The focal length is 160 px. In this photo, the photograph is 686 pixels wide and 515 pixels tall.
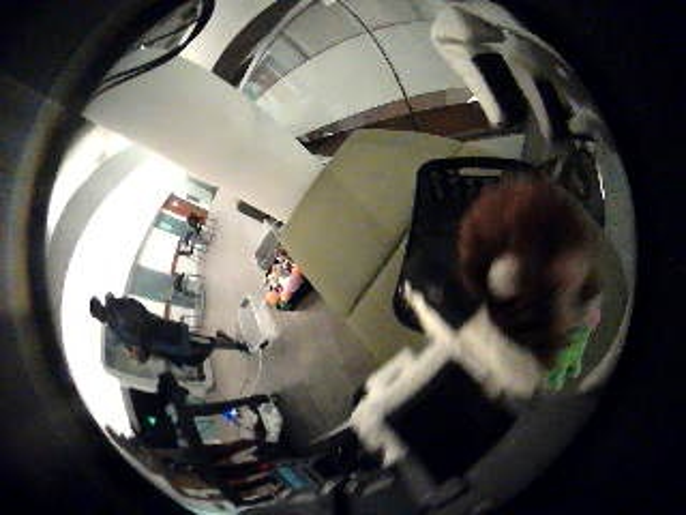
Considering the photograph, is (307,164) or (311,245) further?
(307,164)

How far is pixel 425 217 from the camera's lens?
1.306ft

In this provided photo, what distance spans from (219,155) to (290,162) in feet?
1.400

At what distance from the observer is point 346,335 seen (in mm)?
982

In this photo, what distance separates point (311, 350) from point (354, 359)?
35.7 cm

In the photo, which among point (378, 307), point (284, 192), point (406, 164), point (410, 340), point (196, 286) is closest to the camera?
point (410, 340)

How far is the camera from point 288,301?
114.5 cm

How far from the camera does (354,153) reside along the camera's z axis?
71.8 centimetres

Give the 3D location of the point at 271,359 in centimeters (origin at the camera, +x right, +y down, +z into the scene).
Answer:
(-64.5, 98.8, 126.6)

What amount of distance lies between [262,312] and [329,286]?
1174 mm

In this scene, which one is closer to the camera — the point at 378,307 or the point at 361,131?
the point at 378,307

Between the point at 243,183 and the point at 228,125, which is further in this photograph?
the point at 243,183

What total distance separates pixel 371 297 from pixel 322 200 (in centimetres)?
49.2

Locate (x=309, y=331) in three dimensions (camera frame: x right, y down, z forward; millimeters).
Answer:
(-232, 592, 1143)

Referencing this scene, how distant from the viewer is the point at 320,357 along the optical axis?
1.024 meters

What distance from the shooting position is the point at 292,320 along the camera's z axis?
1269 millimetres

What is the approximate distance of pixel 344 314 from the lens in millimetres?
505

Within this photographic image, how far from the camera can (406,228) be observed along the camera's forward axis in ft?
1.532

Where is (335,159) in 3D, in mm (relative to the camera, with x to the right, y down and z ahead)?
(-27, -497, 788)

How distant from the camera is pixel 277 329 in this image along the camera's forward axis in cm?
133.5

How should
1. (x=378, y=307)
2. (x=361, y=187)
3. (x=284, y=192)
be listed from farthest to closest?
(x=284, y=192), (x=361, y=187), (x=378, y=307)

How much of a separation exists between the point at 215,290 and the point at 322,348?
2.958 m

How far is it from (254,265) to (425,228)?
7.170 feet
